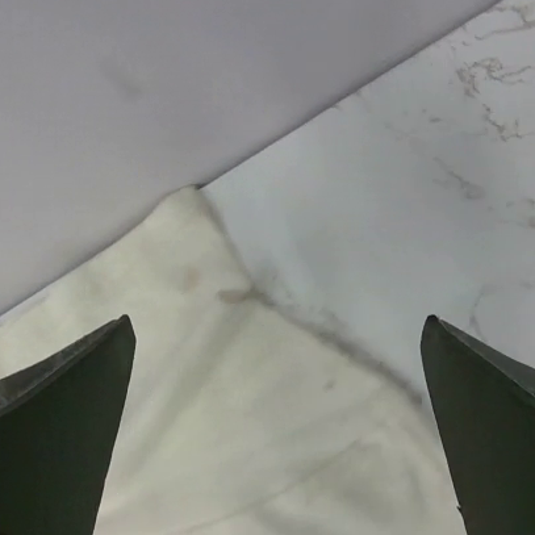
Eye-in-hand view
Euclidean distance to the cloth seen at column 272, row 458 from fingertips (metres): 0.09
